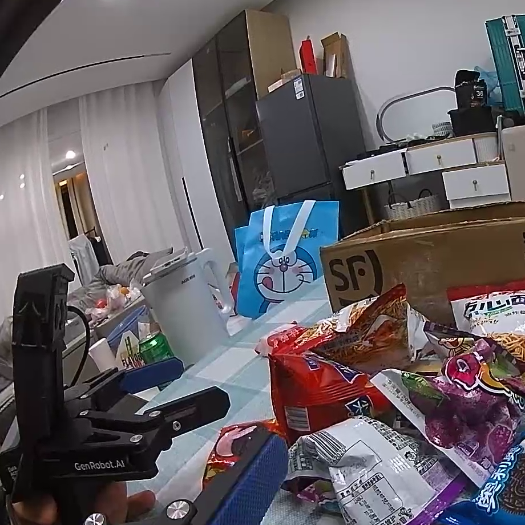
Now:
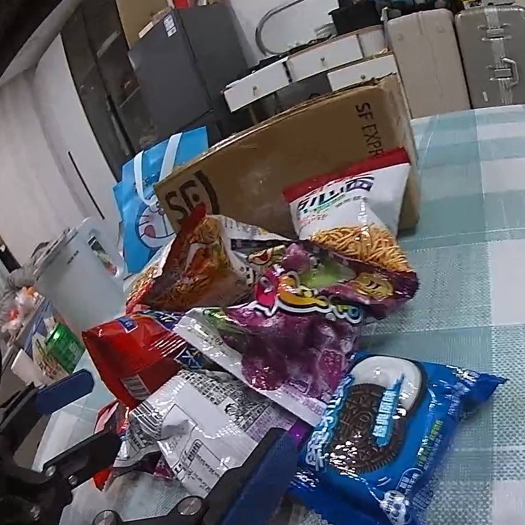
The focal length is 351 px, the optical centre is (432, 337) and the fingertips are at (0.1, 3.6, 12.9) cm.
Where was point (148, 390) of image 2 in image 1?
[309, 423]
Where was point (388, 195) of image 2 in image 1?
out of view
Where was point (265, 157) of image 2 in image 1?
[435, 256]
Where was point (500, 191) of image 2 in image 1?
out of view
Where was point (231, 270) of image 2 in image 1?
[406, 345]
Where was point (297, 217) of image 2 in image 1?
[465, 316]
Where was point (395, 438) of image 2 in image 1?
out of view
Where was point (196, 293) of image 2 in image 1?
[367, 355]
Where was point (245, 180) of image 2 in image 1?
[413, 270]
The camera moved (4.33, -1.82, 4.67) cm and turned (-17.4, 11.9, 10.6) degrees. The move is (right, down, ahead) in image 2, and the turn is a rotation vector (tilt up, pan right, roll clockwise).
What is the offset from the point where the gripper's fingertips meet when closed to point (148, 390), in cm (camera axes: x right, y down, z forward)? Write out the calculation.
Same point in image 1: (309, 423)
Lens distortion: too large to triangulate
Estimated depth ≈ 13.9 cm
Right of the camera ≈ -15.1 cm
Down from the camera ≈ 2.8 cm
Offset = (right, down, depth) - fingertips = (-15.1, 2.8, 13.9) - (0.1, 3.6, 12.9) = (-15.2, -0.8, 1.0) cm
Between the fingers? no
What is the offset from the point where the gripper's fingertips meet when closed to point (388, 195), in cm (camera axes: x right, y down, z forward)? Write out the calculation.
Same point in image 1: out of view, so can't triangulate
Estimated depth ≈ 17.7 cm
Right of the camera ≈ -2.3 cm
Down from the camera ≈ -7.7 cm
Offset = (right, down, depth) - fingertips = (-2.3, -7.7, 17.7) - (0.1, 3.6, 12.9) = (-2.4, -11.3, 4.8) cm
Between the fingers? no
